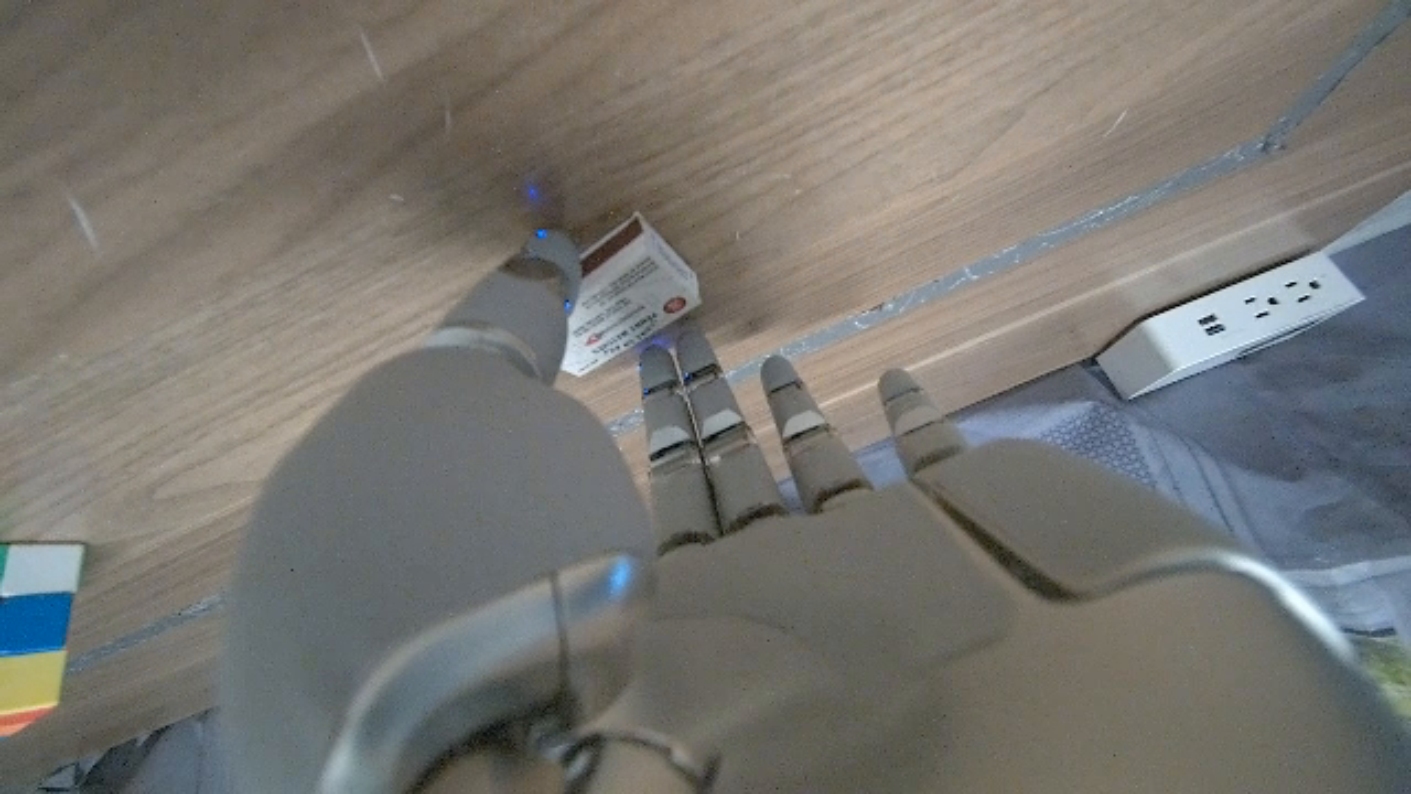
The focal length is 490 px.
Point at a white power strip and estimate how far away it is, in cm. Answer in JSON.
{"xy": [1242, 318], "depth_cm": 37.2}
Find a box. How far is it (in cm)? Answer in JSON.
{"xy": [640, 294], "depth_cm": 14.6}
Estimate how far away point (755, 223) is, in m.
0.155
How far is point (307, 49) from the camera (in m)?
0.083
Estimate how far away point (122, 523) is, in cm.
18.8
